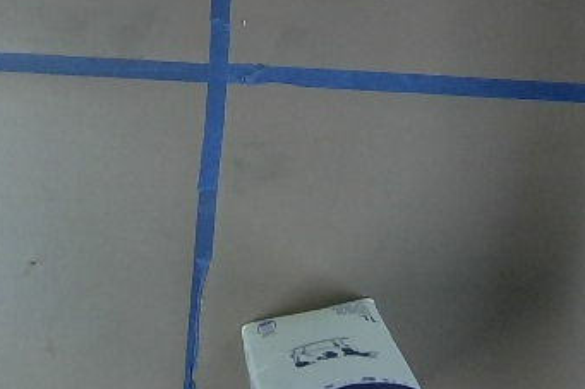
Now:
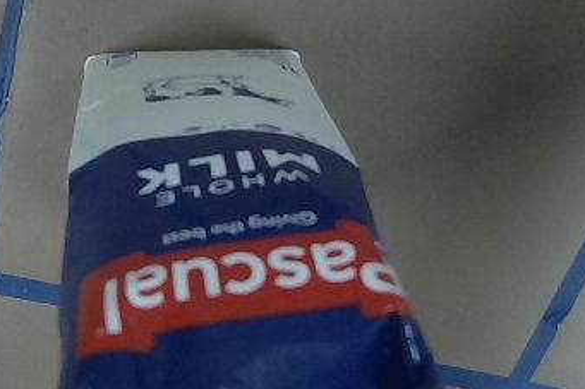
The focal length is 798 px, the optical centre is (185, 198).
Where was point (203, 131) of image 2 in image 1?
[335, 387]
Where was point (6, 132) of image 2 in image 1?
[198, 380]
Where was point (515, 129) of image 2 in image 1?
[525, 318]
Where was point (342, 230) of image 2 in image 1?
out of view
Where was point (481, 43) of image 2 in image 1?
[487, 272]
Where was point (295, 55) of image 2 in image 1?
[371, 302]
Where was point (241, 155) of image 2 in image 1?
out of view
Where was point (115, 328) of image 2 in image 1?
out of view
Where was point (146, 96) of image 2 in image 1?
[295, 363]
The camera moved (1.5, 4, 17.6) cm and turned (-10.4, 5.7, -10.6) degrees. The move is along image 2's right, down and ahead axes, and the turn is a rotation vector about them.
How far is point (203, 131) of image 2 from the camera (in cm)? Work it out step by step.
Same point in image 1: (335, 387)
Lens distortion: small
Without the rotation = (335, 387) rotated by (10.4, -5.7, 10.6) degrees = (229, 254)
Shift in y = 254 - 131 = 123 px
Pixels from centre = 254 - 198 = 56 px
Depth = (focal length * move down - pixels from centre * move ahead) / shift = (798 * 4 - 56 * 17.6) / 123 = (3192 - 985.6) / 123 = 2206.4 / 123 = 17.9 cm
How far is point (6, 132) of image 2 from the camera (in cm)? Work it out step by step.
Same point in image 1: (198, 380)
Lens distortion: small
Without the rotation = (198, 380) rotated by (10.4, -5.7, 10.6) degrees = (99, 225)
Shift in x = 99 - 6 = 93 px
Pixels from centre = 99 - 185 = -86 px
Depth = (focal length * move right - pixels from centre * move ahead) / shift = (798 * 1.5 - (-86) * 17.6) / 93 = (1197 - (-1513.6)) / 93 = 2710.6 / 93 = 29.1 cm
